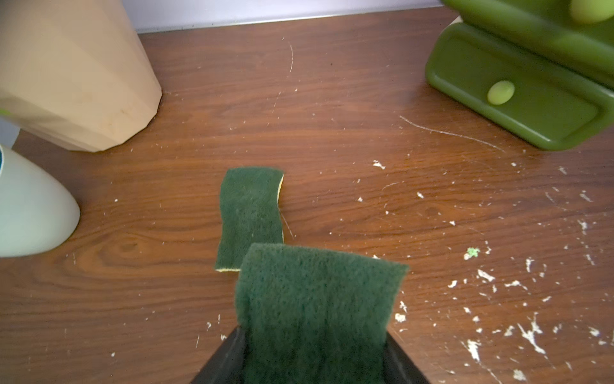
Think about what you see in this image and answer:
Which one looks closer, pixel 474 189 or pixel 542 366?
pixel 542 366

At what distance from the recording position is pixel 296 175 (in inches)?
10.63

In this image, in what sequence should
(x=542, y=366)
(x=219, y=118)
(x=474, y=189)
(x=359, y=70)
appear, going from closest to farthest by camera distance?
(x=542, y=366), (x=474, y=189), (x=219, y=118), (x=359, y=70)

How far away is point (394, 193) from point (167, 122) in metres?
0.324

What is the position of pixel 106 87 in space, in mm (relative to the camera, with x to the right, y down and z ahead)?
(-219, -124, 236)

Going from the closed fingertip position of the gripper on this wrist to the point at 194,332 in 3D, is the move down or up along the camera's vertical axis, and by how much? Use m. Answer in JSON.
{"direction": "down", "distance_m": 0.060}

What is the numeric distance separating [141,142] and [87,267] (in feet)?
0.511

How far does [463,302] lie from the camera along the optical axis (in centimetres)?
21.3

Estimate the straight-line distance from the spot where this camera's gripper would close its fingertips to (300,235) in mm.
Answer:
146

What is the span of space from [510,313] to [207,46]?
0.543 m

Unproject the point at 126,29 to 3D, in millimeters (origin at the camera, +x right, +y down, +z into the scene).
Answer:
(-204, -189, 244)

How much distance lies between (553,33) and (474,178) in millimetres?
137

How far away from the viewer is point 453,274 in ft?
0.734

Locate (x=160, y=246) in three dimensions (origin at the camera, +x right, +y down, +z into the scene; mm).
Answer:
(-161, 40, 236)

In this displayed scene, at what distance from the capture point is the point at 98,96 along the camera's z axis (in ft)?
0.771

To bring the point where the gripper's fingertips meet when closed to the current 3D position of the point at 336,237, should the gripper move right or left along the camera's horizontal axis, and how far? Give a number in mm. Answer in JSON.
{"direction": "right", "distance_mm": 33}

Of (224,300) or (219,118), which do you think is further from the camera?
(219,118)

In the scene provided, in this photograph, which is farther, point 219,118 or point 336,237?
point 219,118

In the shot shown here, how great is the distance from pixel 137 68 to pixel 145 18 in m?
0.229

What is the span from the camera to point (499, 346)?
0.199 m

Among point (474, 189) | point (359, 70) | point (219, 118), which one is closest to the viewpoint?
point (474, 189)

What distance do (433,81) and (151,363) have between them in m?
0.462

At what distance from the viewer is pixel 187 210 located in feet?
0.830

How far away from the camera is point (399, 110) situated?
31.2cm

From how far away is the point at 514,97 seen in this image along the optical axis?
10.32 inches

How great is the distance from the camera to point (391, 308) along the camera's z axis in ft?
0.259

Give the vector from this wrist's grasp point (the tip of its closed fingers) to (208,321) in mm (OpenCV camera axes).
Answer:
(-95, 52, 112)
